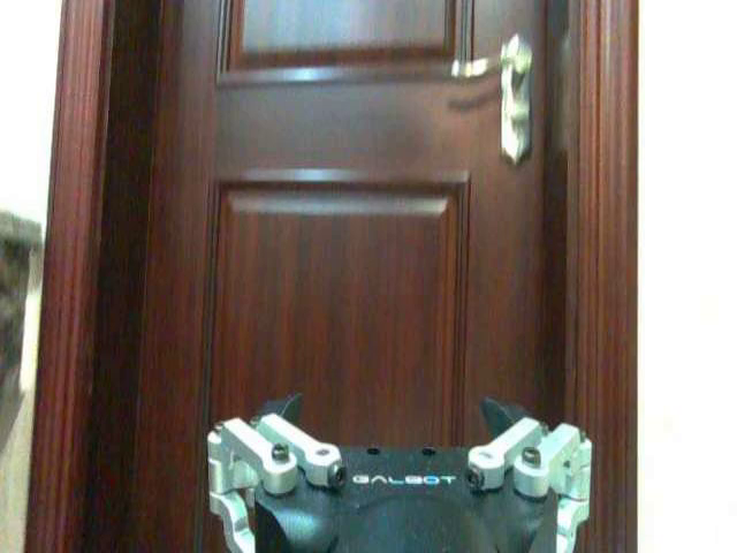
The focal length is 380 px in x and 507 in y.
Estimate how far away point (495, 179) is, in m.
0.588
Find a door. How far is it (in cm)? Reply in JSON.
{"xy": [346, 289], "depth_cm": 61.3}
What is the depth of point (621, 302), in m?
0.444
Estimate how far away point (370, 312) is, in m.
0.605
